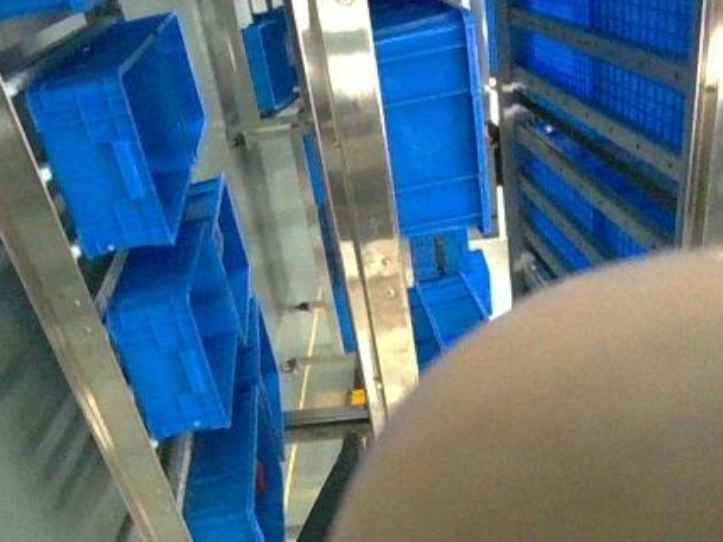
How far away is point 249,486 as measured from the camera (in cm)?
154.0

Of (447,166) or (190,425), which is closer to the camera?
(447,166)

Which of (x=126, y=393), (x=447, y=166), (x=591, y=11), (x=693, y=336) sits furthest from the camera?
(x=591, y=11)

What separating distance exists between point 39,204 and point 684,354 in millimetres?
1152

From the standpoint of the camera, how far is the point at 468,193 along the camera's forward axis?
108.0 cm

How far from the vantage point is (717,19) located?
0.937 m

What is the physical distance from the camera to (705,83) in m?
0.989

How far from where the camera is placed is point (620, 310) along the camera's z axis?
71mm

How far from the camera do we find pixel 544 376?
6.9 cm

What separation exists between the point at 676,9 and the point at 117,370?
1186mm

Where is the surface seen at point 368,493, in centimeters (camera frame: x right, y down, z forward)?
(0.1, 2.4, 7.4)

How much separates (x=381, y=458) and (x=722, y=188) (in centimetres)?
112.2

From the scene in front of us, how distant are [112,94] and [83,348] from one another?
0.449m

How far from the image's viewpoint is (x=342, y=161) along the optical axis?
1015mm

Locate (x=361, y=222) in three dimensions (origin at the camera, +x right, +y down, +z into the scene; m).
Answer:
(-0.002, -0.074, 1.059)

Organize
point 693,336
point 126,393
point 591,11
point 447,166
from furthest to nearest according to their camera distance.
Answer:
1. point 591,11
2. point 126,393
3. point 447,166
4. point 693,336

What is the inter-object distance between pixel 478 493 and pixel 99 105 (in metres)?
1.168

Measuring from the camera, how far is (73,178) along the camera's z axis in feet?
3.817

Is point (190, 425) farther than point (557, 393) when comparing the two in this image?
Yes

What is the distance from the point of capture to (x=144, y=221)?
120.4cm

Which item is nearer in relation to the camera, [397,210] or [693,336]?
[693,336]

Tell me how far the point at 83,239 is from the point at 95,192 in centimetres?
9.6

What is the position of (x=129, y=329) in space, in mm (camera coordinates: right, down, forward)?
(-439, 111, 1274)
